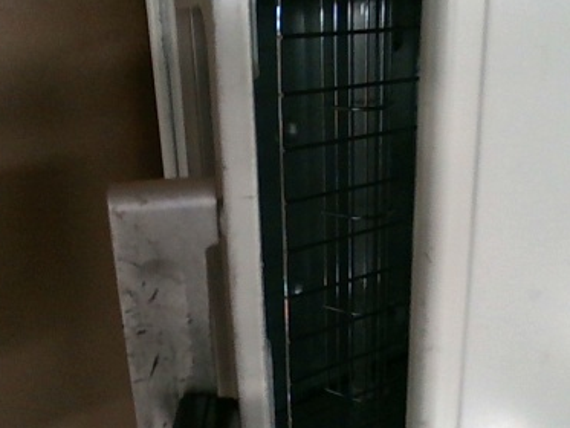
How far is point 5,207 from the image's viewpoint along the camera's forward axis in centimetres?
28.1

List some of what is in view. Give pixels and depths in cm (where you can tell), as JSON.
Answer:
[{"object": "wire rack", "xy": [346, 156]}, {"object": "scuffed metal handle mount", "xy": [164, 309], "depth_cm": 14.3}, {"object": "oven door", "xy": [229, 80], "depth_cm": 12.1}]

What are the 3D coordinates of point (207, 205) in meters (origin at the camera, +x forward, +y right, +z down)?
(0.139, -0.019, -0.002)

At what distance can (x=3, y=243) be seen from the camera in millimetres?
285

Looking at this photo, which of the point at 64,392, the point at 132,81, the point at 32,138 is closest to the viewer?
the point at 32,138

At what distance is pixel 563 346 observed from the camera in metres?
0.190

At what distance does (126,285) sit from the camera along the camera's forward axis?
0.139m

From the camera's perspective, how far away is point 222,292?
0.142 m

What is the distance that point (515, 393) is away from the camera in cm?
18.2

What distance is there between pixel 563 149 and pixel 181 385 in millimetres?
119

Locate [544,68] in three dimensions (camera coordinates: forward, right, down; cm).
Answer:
(15.0, 6.5, -3.6)

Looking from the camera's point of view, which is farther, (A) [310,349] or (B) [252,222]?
(A) [310,349]

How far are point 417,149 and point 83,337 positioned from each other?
242 mm

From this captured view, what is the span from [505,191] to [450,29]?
0.046 meters

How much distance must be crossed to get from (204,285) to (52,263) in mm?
189

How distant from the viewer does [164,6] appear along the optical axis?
0.846 ft

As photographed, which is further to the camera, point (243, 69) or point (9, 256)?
point (9, 256)

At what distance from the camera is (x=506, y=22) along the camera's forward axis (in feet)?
0.453
